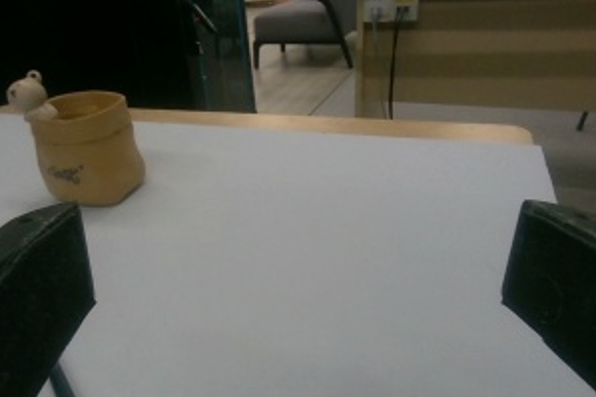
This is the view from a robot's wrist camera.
If you stood opposite the camera facing the lens, which side is the cup on, left or right?

right

If only the right half of the picture were kept, would the cup be cropped out?

yes

